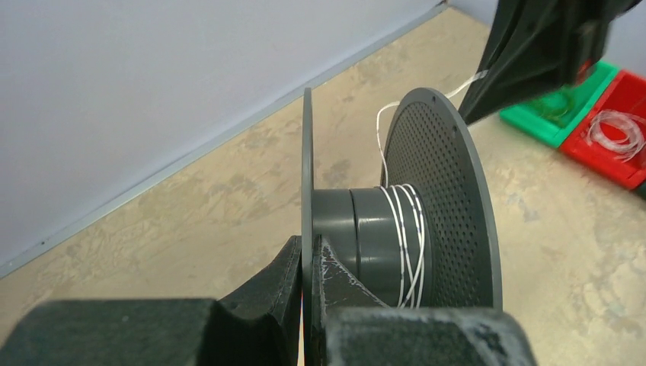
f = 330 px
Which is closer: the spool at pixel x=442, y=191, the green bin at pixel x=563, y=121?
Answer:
the spool
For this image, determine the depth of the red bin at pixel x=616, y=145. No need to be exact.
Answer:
58cm
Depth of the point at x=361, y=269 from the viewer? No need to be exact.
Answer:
17cm
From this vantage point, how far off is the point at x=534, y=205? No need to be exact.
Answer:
53cm
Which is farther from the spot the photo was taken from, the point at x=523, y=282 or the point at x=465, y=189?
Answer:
the point at x=523, y=282
